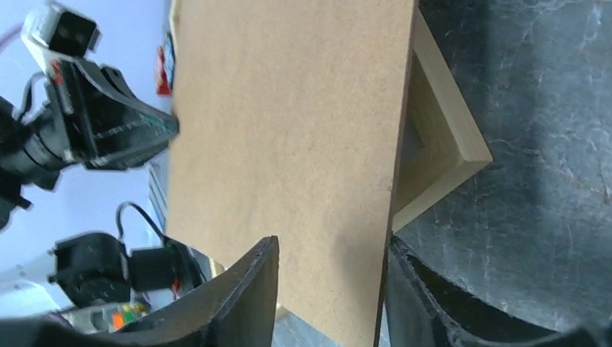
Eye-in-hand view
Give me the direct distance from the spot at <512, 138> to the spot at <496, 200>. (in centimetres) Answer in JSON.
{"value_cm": 2.3}
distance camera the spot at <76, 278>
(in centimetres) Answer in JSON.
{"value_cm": 52.4}
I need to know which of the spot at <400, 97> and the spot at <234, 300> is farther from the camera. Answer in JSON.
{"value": "spot at <400, 97>"}
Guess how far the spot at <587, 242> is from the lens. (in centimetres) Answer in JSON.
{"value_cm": 12.0}
